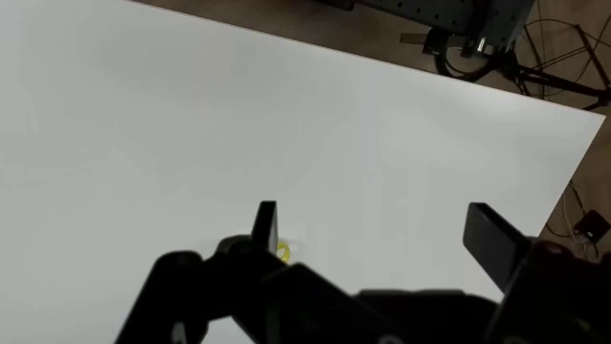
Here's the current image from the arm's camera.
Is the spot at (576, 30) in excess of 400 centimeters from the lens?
No.

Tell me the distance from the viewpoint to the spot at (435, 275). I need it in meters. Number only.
0.854

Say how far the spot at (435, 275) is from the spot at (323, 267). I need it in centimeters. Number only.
28.9

